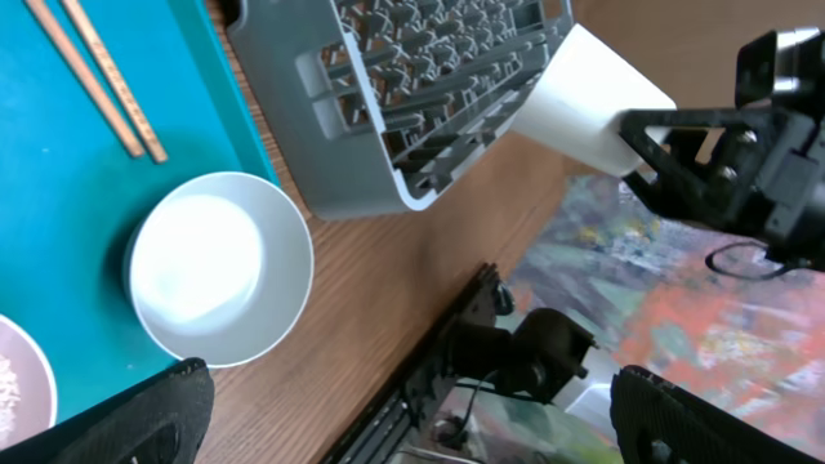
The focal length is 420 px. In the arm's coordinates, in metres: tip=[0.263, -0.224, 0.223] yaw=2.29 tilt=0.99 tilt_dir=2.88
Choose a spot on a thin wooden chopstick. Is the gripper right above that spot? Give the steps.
Thin wooden chopstick: pixel (79, 65)
Going straight down, the gripper lands at: (90, 294)
Gap right in the picture ≈ -0.010 m
Gap up in the picture ≈ 0.128 m
Picture right, in the arm's axes = (cos(yaw), sin(yaw)) = (cos(2.29), sin(2.29)) = (-0.659, 0.752)
Picture up, in the arm's axes = (-sin(yaw), cos(yaw)) = (-0.752, -0.659)
Move = gap right · picture right + gap up · picture up = -0.010 · (-0.659, 0.752) + 0.128 · (-0.752, -0.659) = (-0.090, -0.092) m
Target = tip + move = (0.263, -0.224) + (-0.090, -0.092) = (0.173, -0.316) m
Length of the move = √((-0.090)² + (-0.092)²) = 0.129 m
Lined up (within 0.02 m)? 0.129 ≥ 0.02, so no
